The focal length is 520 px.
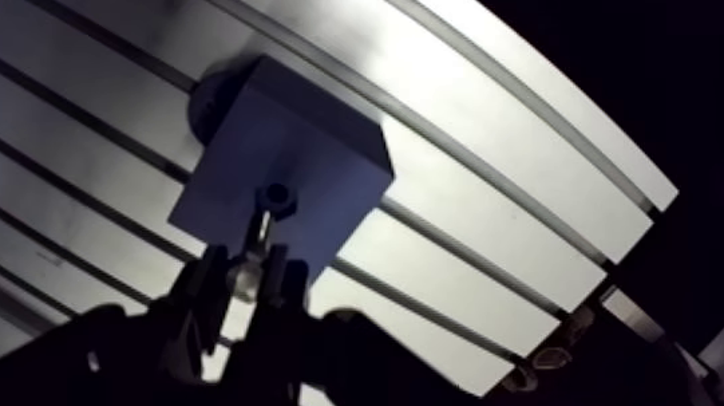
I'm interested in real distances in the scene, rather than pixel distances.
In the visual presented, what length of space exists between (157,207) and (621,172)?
297 millimetres

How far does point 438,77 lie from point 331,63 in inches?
2.28

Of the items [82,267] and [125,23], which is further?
[82,267]

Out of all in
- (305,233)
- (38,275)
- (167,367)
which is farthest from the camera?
(38,275)

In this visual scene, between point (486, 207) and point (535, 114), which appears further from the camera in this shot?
point (486, 207)

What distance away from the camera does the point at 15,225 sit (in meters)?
0.297

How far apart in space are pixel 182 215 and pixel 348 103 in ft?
0.354

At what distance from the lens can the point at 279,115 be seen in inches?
8.02

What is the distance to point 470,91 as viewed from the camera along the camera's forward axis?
0.274m

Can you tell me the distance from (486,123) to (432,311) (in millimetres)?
139

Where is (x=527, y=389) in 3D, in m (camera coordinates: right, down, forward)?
(0.586, 0.646, 1.646)

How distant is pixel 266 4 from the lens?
9.71 inches

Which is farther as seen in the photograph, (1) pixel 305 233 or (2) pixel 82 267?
(2) pixel 82 267

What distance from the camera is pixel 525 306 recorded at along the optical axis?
1.127 ft

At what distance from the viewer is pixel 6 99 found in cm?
25.6

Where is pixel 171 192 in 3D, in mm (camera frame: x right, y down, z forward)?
(-113, -7, 291)

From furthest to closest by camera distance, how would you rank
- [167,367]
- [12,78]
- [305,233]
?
[12,78]
[305,233]
[167,367]

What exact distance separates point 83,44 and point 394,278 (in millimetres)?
236

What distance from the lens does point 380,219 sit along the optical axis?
30.6 cm

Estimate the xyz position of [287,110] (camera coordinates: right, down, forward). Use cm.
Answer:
(-3.0, -3.7, 20.3)

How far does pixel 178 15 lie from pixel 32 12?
0.305ft

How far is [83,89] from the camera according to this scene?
0.259 m

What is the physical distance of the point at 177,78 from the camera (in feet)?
0.880
